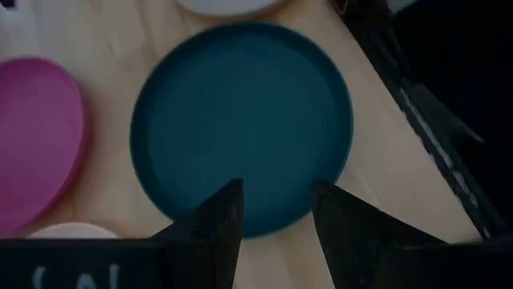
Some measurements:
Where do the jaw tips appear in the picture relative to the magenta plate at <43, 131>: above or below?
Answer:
below
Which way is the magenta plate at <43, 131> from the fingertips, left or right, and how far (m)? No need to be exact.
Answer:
0.25 left
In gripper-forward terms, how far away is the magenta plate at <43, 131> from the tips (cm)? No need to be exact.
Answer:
18
